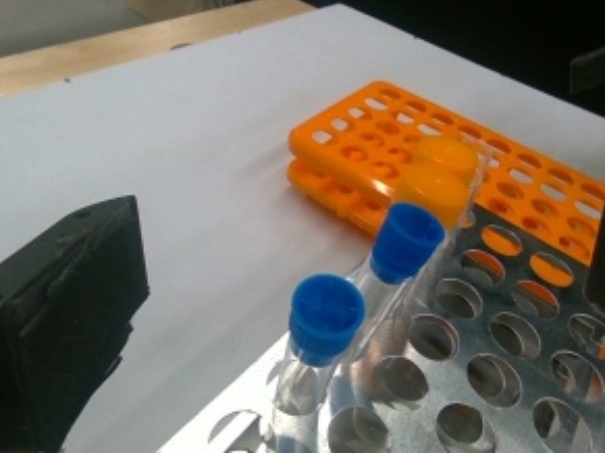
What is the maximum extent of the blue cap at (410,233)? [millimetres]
22
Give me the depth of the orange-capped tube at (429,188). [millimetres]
132
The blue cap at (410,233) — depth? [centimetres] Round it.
12
